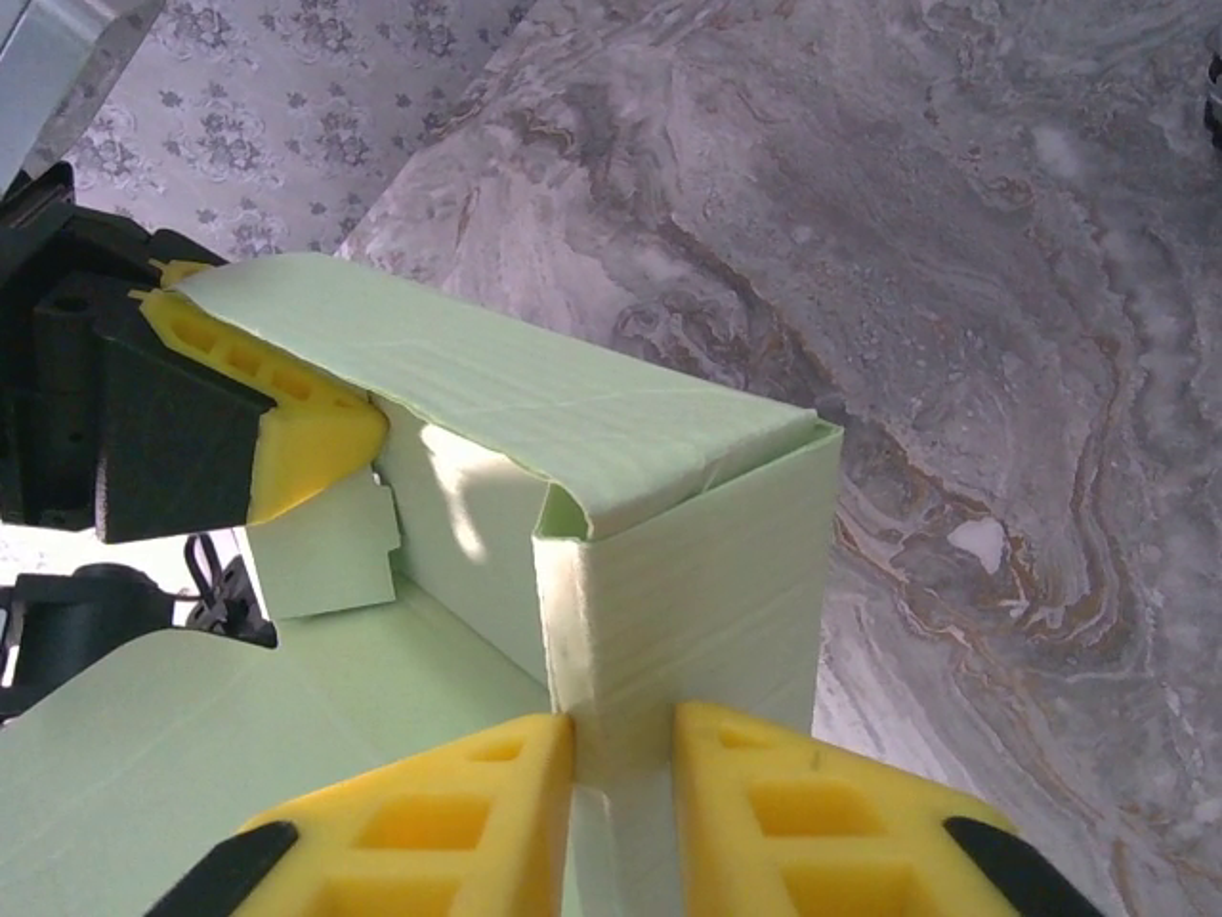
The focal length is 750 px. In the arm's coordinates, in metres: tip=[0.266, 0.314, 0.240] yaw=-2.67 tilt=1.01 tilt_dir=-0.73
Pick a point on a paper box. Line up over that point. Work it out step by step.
Paper box: at (608, 558)
Where the gripper would land: (622, 741)
Error right in the image: about 0.010 m
Error up in the image: about 0.016 m
Image right, in the arm's axes = (cos(yaw), sin(yaw)) = (cos(-2.67), sin(-2.67)) = (-0.891, -0.454)
Image up, in the arm's axes = (-sin(yaw), cos(yaw)) = (0.454, -0.891)
Move = error right * image right + error up * image up = 0.010 * (-0.891, -0.454) + 0.016 * (0.454, -0.891) = (-0.002, -0.019) m
Target = tip + move = (0.266, 0.314) + (-0.002, -0.019) = (0.264, 0.295) m
Distance to move = sqrt((-0.002)^2 + (-0.019)^2) = 0.019 m
Lined up before moving (within 0.02 m)? 0.019 < 0.02, so yes
